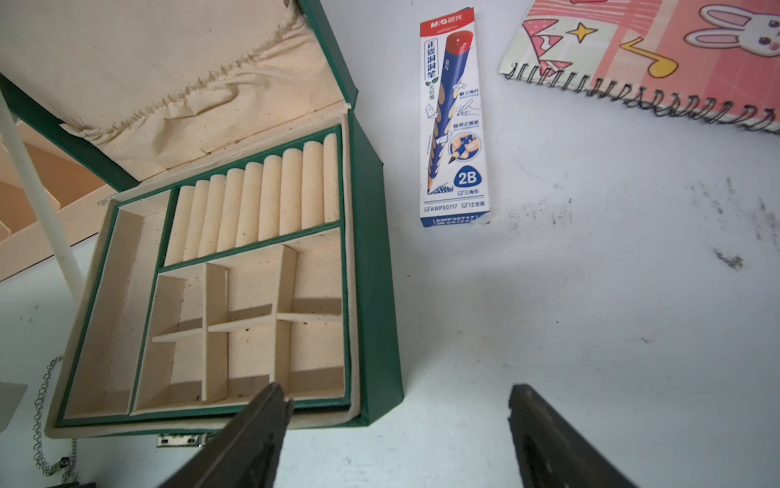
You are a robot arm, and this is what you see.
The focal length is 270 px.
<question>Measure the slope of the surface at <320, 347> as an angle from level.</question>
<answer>3 degrees.</answer>
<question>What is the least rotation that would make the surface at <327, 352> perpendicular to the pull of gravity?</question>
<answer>4 degrees.</answer>
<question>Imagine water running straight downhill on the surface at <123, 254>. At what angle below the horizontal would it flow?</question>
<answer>72 degrees.</answer>
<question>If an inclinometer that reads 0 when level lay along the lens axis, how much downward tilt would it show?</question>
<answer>64 degrees.</answer>
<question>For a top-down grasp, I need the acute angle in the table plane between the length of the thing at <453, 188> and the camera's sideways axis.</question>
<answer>88 degrees.</answer>
